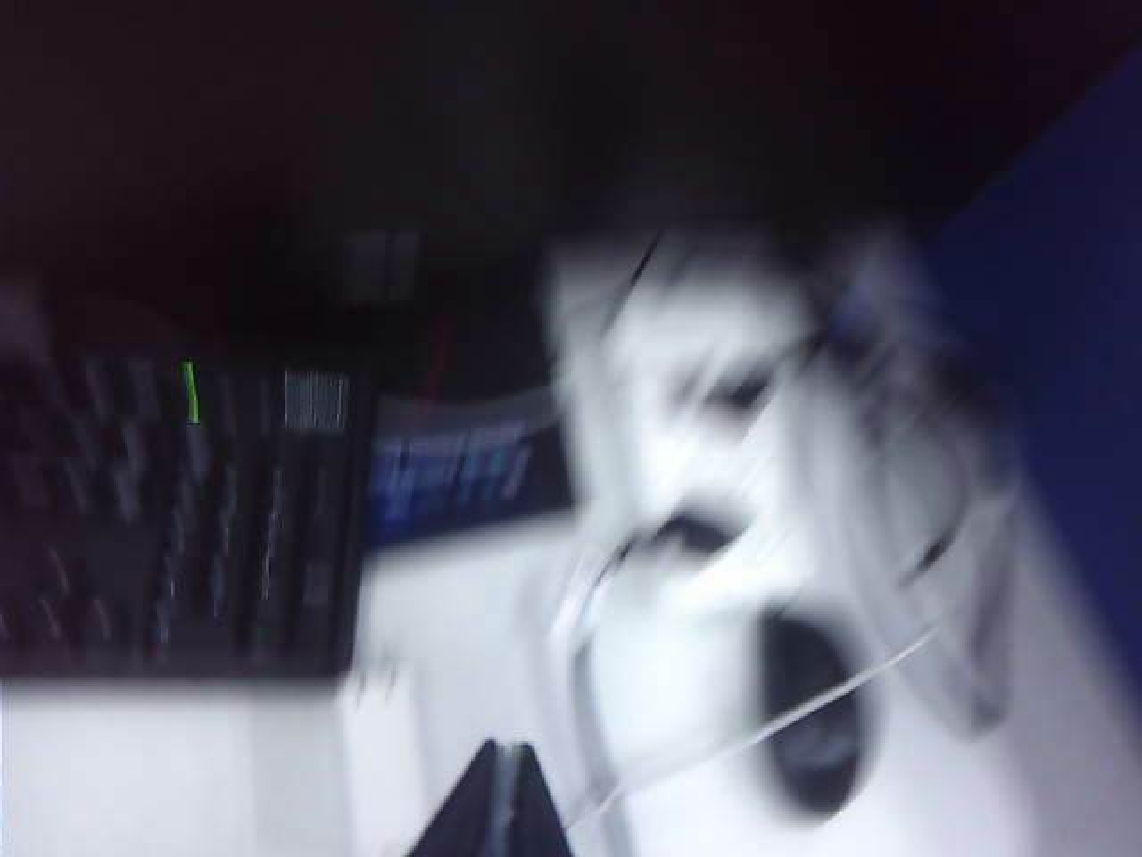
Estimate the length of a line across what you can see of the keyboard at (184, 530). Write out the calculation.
Actual size ≈ 15.3 cm
Edges: (183, 675), (186, 347)
Size in pixels = √((186 − 183)² + (675 − 347)²) = 328 px
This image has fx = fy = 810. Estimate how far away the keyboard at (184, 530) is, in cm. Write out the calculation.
Distance = focal length × actual size ÷ size in pixels = 810 × 15.3 ÷ 328 = 37.8 cm
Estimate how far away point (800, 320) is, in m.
0.595
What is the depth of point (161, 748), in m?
0.358
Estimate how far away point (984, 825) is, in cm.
45.5
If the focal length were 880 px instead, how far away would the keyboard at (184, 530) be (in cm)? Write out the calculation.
Distance = focal length × actual size ÷ size in pixels = 880 × 15.3 ÷ 328 = 41.0 cm
